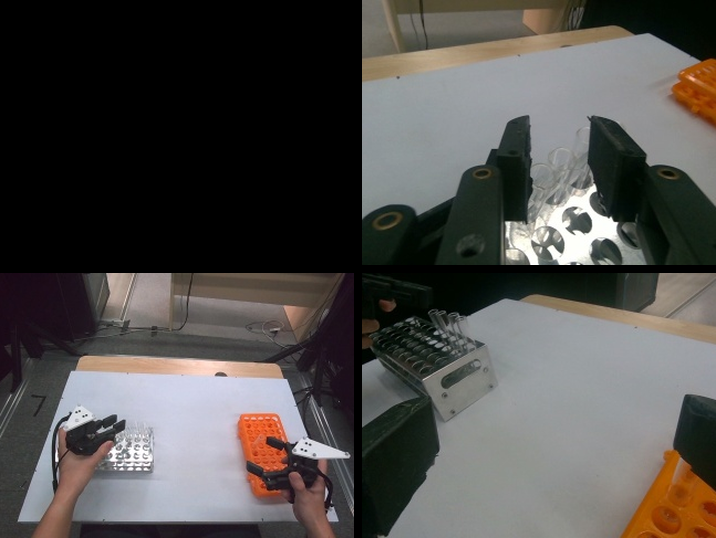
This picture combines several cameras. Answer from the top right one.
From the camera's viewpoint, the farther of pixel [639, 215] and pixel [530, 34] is pixel [530, 34].
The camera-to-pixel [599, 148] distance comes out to 4.0 inches.
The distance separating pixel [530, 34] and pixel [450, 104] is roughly 77.1 inches.
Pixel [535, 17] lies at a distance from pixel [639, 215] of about 88.1 inches.
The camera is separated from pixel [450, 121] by 11.3 inches.
